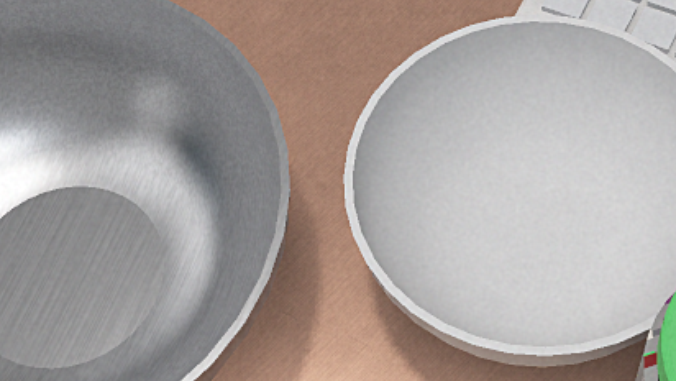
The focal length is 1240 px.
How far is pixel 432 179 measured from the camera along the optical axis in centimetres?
47.2

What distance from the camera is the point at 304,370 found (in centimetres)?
45.3

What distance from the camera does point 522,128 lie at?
18.85 inches

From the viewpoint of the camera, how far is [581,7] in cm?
49.8

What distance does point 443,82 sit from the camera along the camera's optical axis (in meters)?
0.465

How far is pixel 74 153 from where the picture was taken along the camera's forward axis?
0.503 meters

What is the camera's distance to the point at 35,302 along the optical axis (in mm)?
475

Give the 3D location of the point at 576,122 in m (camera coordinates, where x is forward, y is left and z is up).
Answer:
(0.474, -0.092, 0.026)

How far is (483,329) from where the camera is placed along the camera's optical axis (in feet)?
1.443
